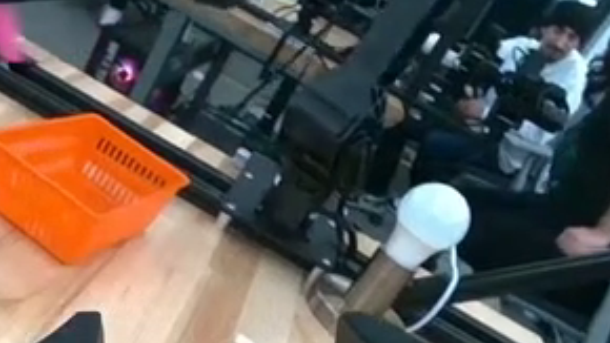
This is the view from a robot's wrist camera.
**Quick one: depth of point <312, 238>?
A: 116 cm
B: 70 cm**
B: 70 cm

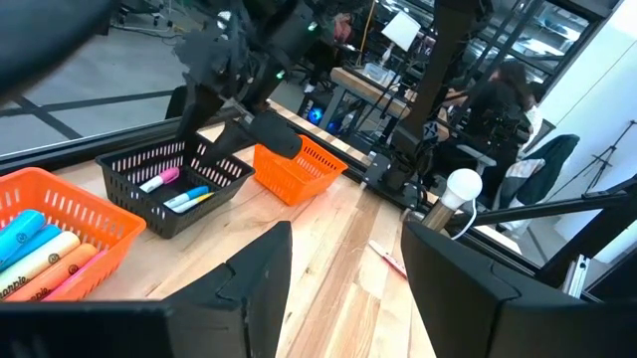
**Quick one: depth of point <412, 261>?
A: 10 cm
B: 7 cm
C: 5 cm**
A: 10 cm

